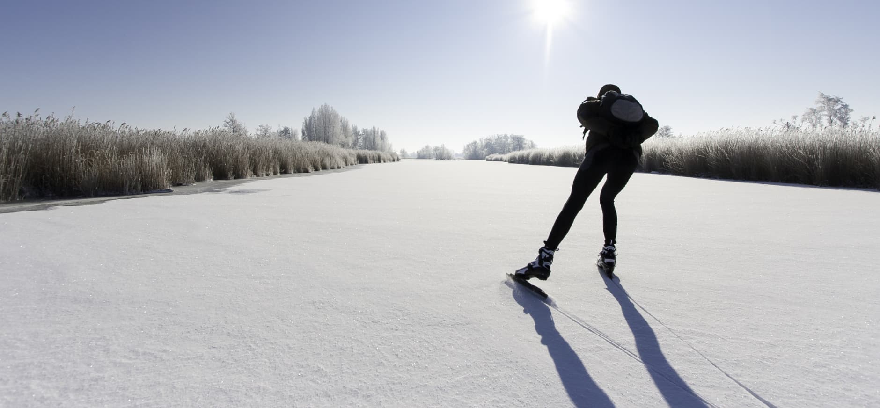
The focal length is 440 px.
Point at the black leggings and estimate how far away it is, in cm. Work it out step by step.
Pixel: (589, 183)
Edge pixels: (554, 248), (623, 149)
Apparent size = sqrt((623 - 554)^2 + (248 - 149)^2) = 121 px
Real size ≈ 77.8 cm
Distance from the camera = focal length * real size / apparent size = 440 * 77.8 / 121 = 282.9 cm
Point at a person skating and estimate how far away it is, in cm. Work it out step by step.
Pixel: (597, 163)
Edge pixels: (545, 279), (629, 96)
Apparent size = sqrt((629 - 545)^2 + (279 - 96)^2) = 201 px
Real size ≈ 128.7 cm
Distance from the camera = focal length * real size / apparent size = 440 * 128.7 / 201 = 281.7 cm
